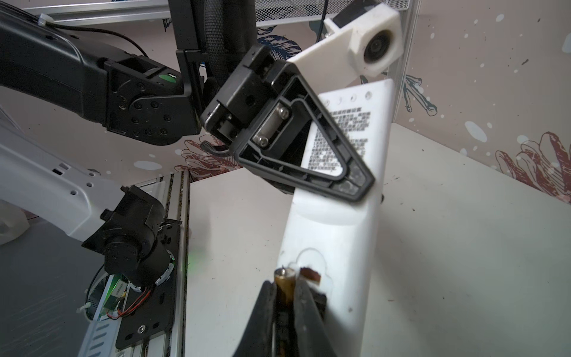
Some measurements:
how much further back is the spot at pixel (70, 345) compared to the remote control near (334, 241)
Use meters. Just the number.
0.184
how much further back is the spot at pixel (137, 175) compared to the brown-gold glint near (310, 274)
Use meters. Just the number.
0.471
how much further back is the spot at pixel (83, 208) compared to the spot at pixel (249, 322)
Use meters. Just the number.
0.162
